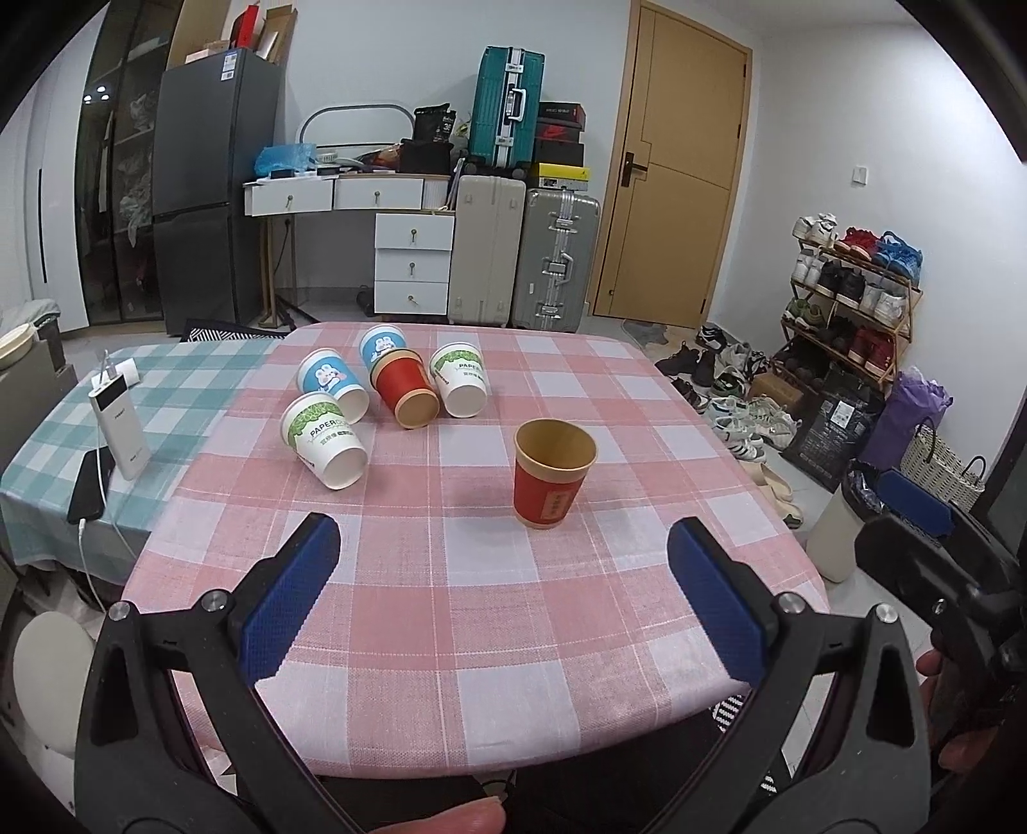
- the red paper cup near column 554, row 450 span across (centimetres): 6.1
